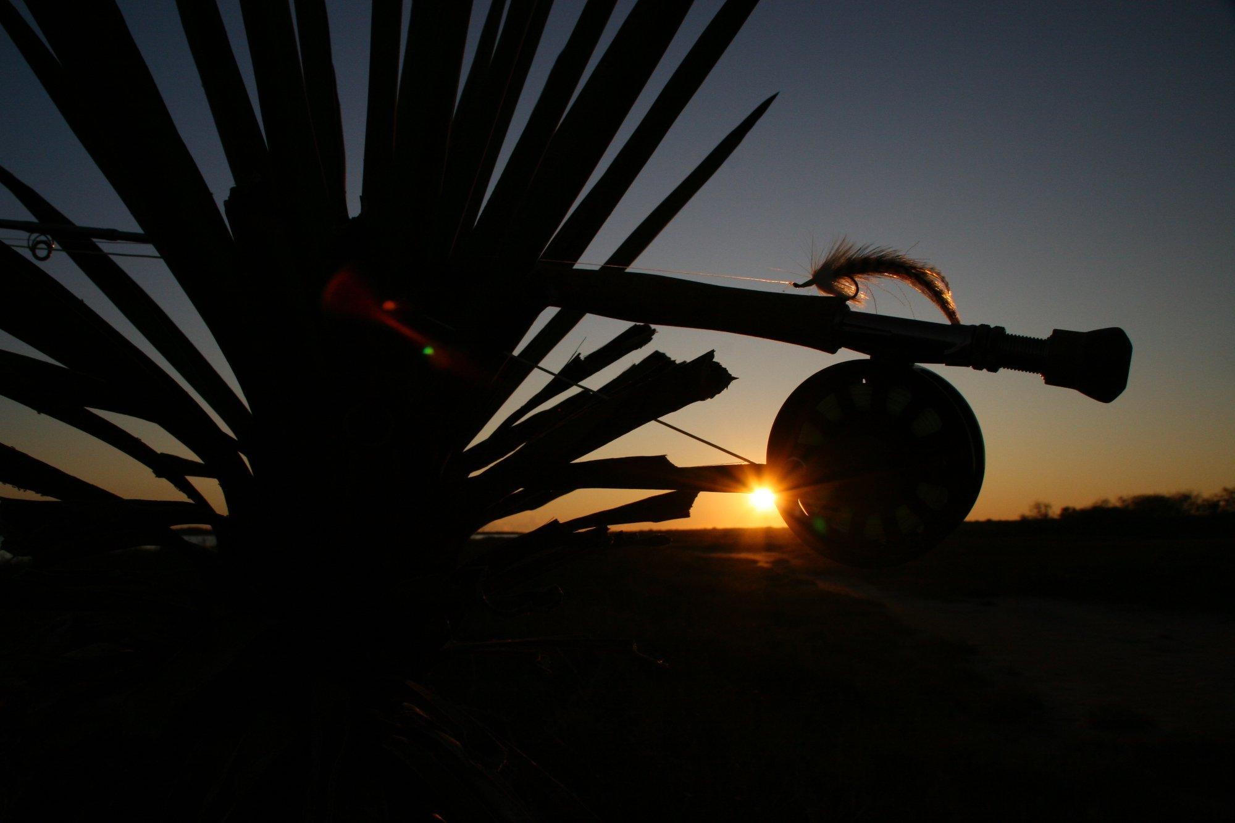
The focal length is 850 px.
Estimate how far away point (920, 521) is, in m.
0.390
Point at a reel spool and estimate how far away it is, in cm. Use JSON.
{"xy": [875, 461], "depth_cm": 40.4}
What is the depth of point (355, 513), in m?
0.393
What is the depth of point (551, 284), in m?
0.347
